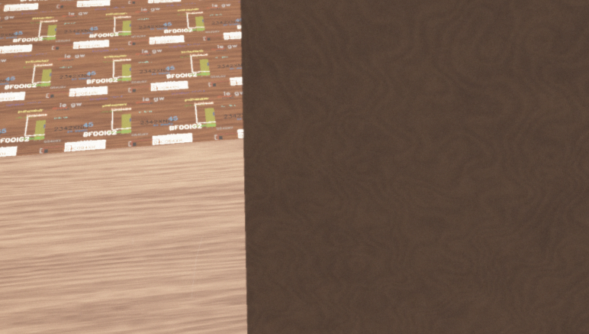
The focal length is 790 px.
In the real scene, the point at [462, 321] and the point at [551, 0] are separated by 16.2 cm, point to point.
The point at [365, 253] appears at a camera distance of 32.7 cm.
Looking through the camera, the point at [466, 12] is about 24.1 cm away.
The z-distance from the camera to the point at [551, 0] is 23.3 cm.
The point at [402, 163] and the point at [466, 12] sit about 6.7 cm from each other.
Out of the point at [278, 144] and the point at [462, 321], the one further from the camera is the point at [462, 321].
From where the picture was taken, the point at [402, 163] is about 28.9 cm away.
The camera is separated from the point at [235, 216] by 72.0 cm.
